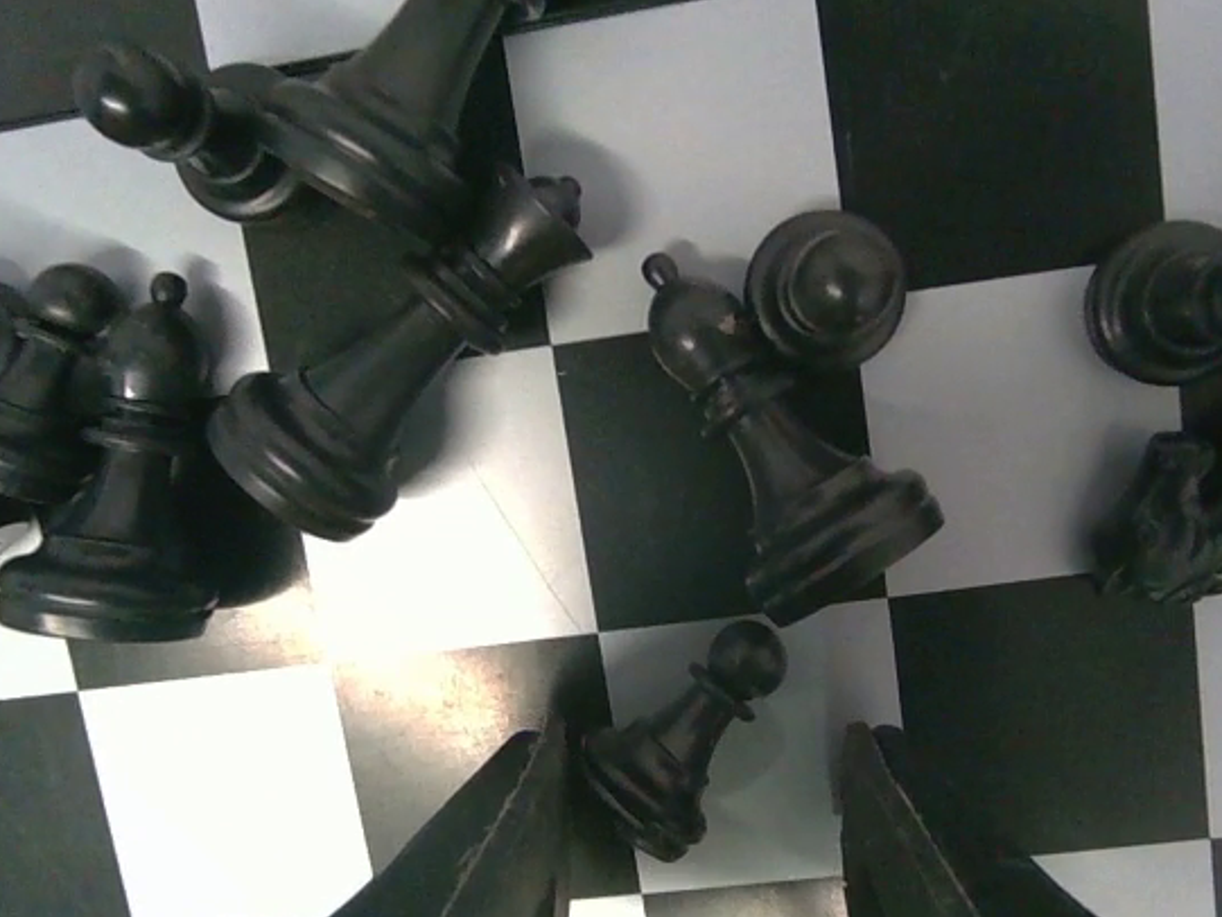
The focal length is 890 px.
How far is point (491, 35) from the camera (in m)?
0.083
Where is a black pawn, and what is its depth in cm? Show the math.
Position in the image: (647, 769)
Endpoints: (615, 812), (783, 678)
Size in pixels = √((783 - 615)² + (812 - 678)²) = 215 px
Physical size ≈ 2.2 cm
Depth = focal length × physical size / size in pixels = 890 × 2.2 / 215 = 9.1 cm
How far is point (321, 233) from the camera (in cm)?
9.4
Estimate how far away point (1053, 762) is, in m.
0.095
